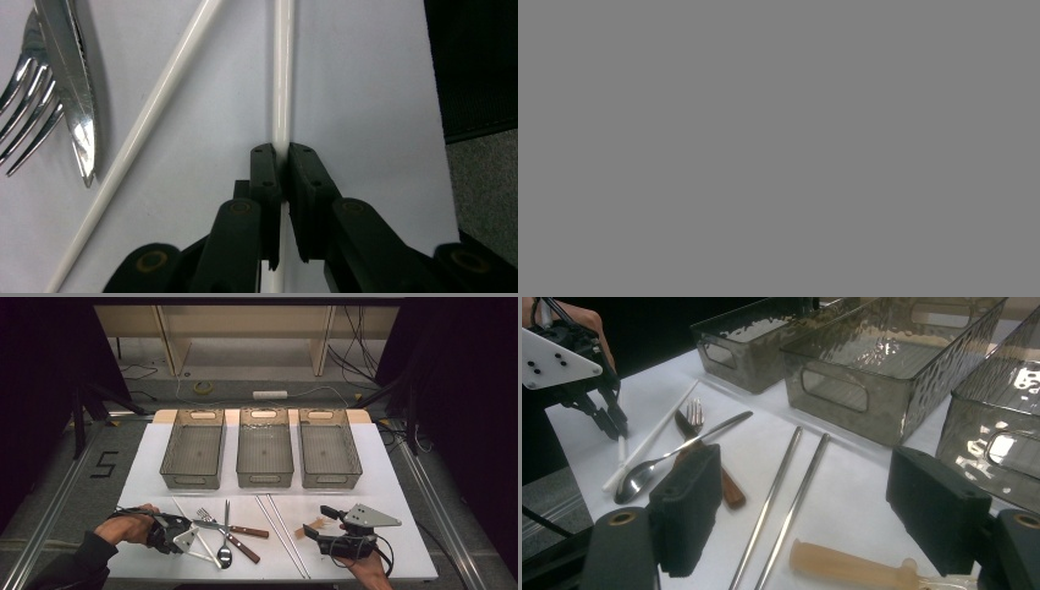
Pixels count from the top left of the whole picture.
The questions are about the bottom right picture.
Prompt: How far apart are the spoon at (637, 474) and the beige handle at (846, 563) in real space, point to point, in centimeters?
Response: 21.8 centimeters

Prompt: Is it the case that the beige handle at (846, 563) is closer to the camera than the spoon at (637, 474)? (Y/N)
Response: Y

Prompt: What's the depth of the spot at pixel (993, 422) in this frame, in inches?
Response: Somewhere near 6.9 inches.

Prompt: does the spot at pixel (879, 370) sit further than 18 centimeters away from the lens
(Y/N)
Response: Y

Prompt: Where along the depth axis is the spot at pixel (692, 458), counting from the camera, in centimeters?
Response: 8.6 centimeters from the camera.

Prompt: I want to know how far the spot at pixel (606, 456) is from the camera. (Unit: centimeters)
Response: Roughly 32.1 centimeters from the viewpoint.

